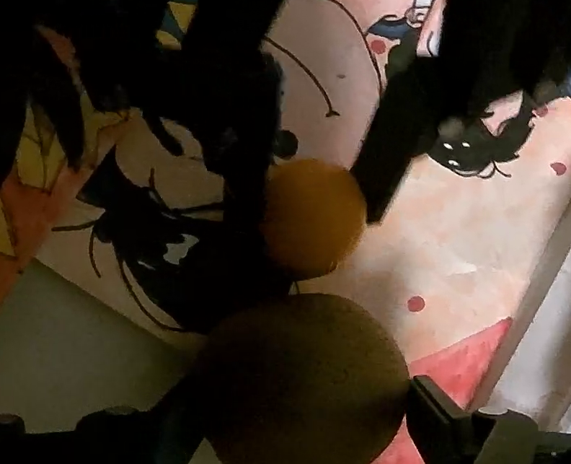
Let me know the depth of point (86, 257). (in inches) 5.8 in or so.
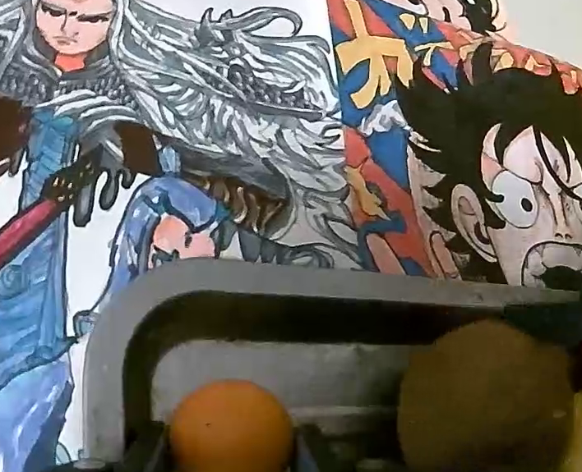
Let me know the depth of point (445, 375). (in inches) 6.9 in or so.
